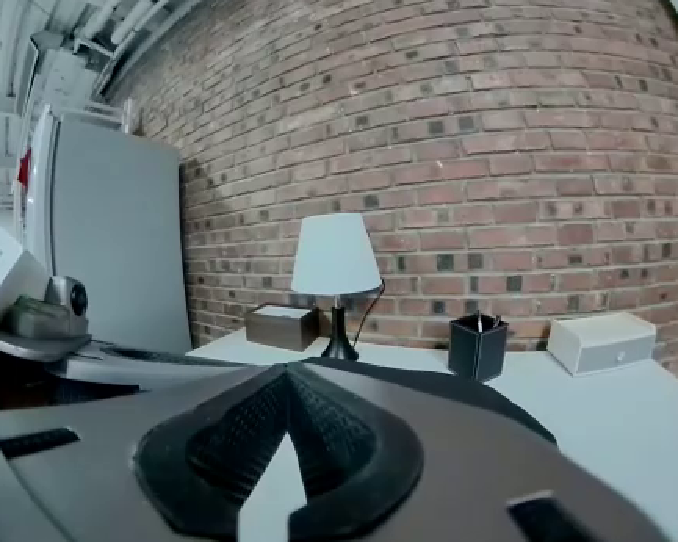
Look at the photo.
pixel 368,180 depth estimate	0.654 m.
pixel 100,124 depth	0.811 m.
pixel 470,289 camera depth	0.615 m.
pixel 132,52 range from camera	0.969 m.
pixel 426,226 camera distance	0.626 m.
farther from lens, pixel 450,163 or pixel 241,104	Pixel 241,104.
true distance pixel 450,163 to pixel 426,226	0.176 m.
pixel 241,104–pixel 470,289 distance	1.003 m.
